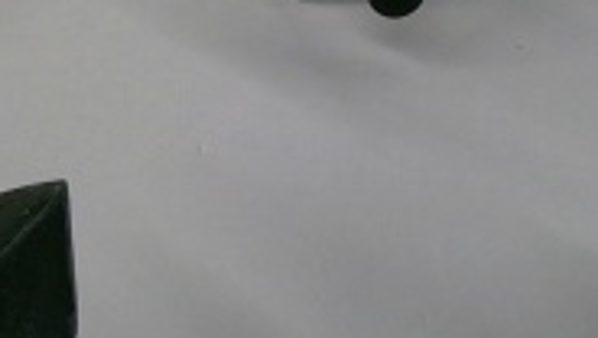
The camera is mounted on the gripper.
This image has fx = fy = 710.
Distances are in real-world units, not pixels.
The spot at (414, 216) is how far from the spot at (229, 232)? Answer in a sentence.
Between the spot at (229, 232) and the spot at (414, 216), the distance is 4.2 cm.

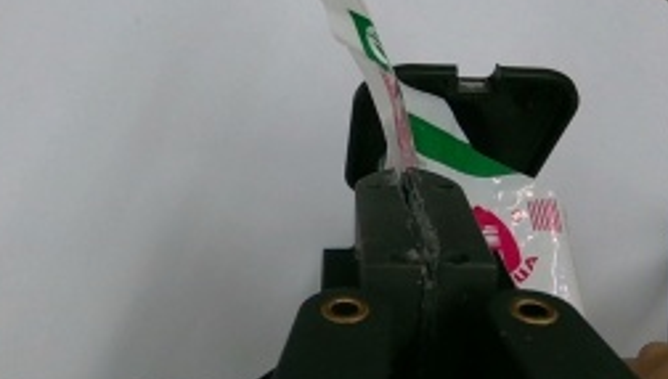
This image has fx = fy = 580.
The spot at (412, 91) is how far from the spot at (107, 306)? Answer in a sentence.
Between the spot at (107, 306) and the spot at (412, 91), the distance is 21.1 cm.

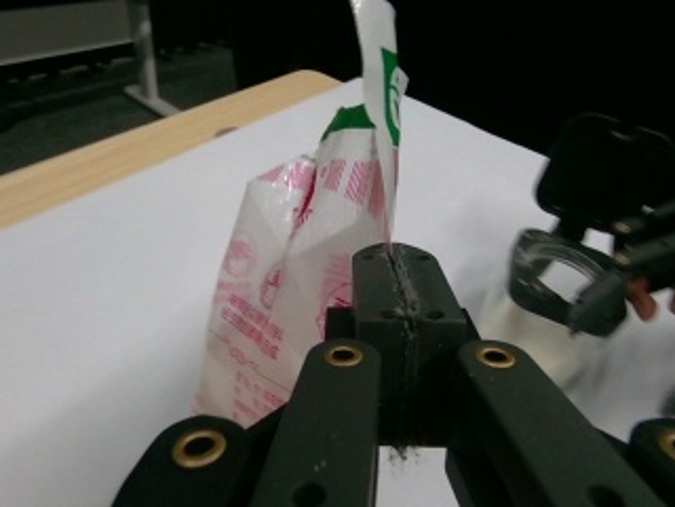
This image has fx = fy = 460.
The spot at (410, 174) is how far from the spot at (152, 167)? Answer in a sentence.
Between the spot at (152, 167) and the spot at (410, 174), the distance is 27.0 cm.

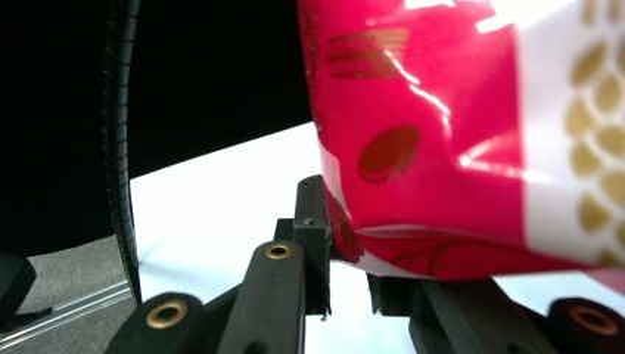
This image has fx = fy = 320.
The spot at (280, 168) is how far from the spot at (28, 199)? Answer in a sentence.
Between the spot at (28, 199) and the spot at (280, 168), the distance is 85.5 cm.

